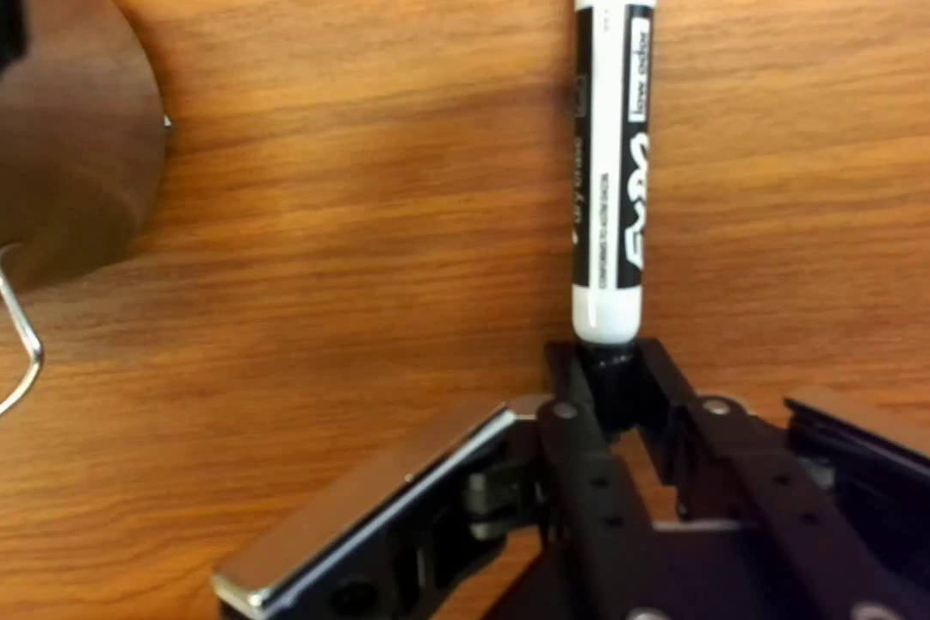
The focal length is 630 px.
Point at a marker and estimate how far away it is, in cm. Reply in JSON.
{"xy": [610, 173], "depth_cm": 14.8}
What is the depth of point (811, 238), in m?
0.173
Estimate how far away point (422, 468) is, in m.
0.109
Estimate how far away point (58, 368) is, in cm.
19.1
